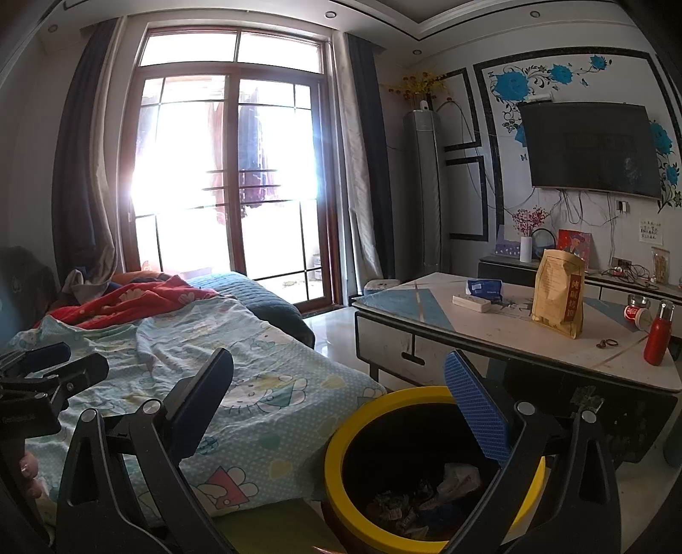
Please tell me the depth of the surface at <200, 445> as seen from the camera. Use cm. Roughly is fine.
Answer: Around 20 cm
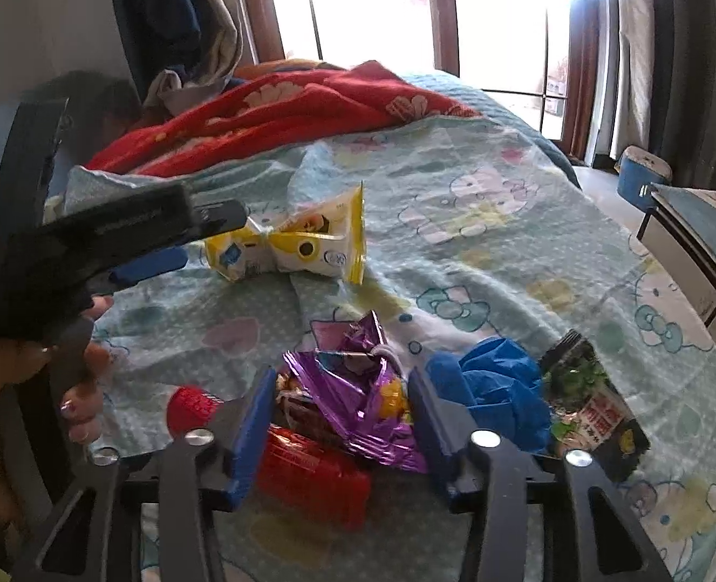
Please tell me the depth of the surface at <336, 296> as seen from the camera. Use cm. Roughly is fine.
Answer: Around 19 cm
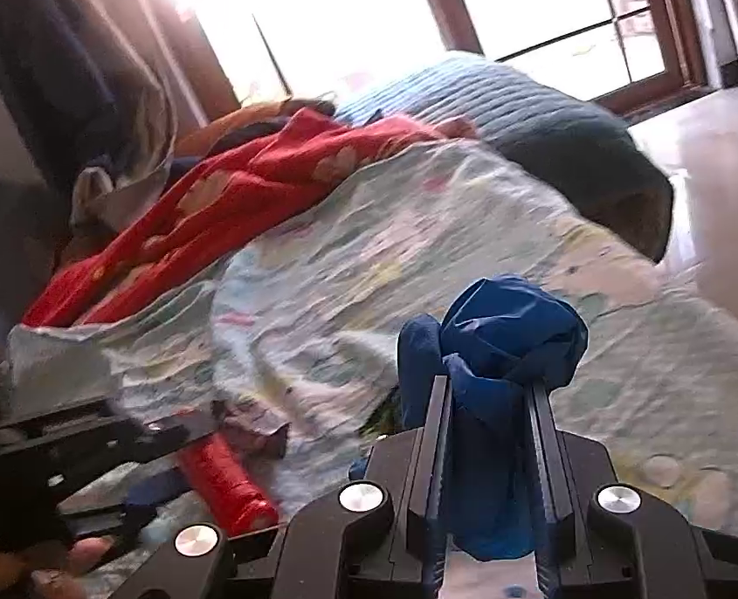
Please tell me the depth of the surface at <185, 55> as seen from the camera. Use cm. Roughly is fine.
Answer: Around 153 cm
